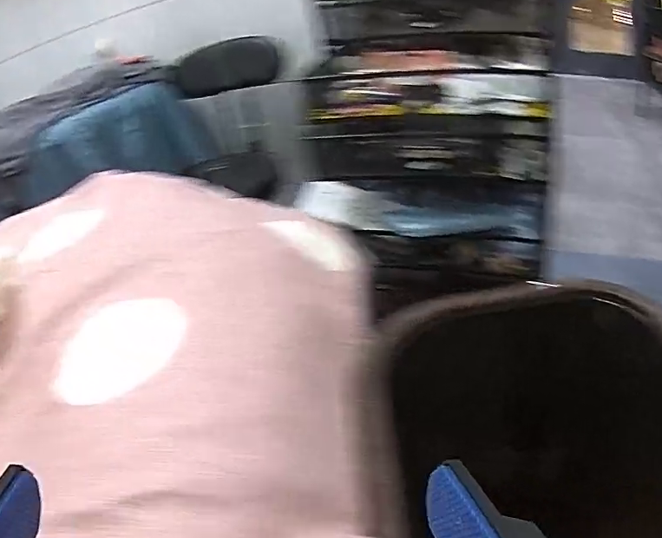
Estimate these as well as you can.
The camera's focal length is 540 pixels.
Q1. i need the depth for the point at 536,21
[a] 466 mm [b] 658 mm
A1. [b]

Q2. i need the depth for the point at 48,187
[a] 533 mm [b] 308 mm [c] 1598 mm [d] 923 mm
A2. [d]

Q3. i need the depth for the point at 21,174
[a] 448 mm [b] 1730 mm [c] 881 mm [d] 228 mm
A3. [c]

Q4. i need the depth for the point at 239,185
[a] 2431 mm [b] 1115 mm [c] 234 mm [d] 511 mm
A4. [b]

